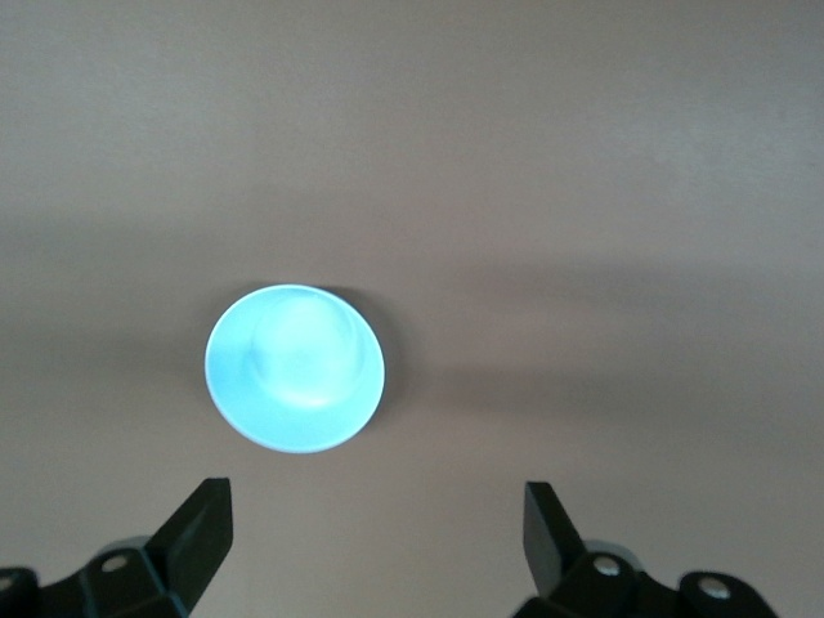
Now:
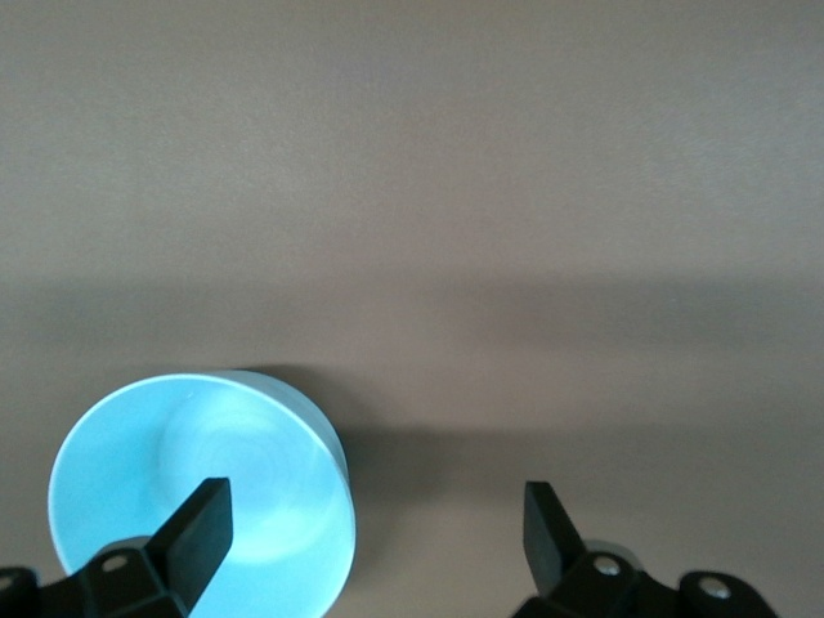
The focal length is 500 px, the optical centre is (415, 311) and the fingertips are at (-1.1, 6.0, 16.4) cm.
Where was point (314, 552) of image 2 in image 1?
[349, 402]
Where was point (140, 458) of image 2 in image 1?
[245, 339]
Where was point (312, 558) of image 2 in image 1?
[349, 404]
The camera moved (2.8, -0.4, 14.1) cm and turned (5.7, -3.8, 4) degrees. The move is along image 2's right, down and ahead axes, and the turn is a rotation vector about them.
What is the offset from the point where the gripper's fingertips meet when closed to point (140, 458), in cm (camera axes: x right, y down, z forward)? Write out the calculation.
In image 1: (245, 339)
Lens distortion: small
With the camera's turn undone = (245, 339) rotated by (-5.7, 3.8, -4) degrees = (284, 399)
Parallax in x = 284 − 140 = 144 px
Pixels from centre = 284 − 415 = -131 px
Depth = (focal length × move right − pixels from centre × move ahead) ÷ parallax = (500 × 2.8 − (-131) × 14.1) ÷ 144 = (1400 − (-1847.1)) ÷ 144 = 3247.1 ÷ 144 = 22.5 cm
Right of the camera ≈ -12.4 cm
Down from the camera ≈ 6.8 cm
Offset = (right, down, depth) − fingertips = (-12.4, 6.8, 22.5) − (-1.1, 6.0, 16.4) = (-11.3, 0.8, 6.1) cm
Would closing now pinch that exact spot? no
